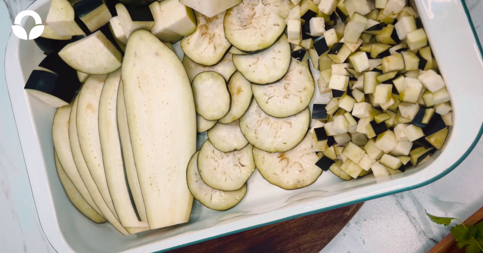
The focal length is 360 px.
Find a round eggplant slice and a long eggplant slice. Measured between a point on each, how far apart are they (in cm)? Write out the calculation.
Round eggplant slice: at (273, 129), depth ≈ 36.3 cm
Long eggplant slice: at (159, 127), depth ≈ 35.5 cm
Offset across the image ≈ 11.2 cm
Depth offset = 36.3 - 35.5 = 0.8 cm
Distance = √(offset across the image² + depth offset²) = √(11.2² + 0.8²) = 11.2 cm
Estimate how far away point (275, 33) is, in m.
0.344
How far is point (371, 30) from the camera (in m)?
0.310
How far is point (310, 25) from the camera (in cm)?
33.2
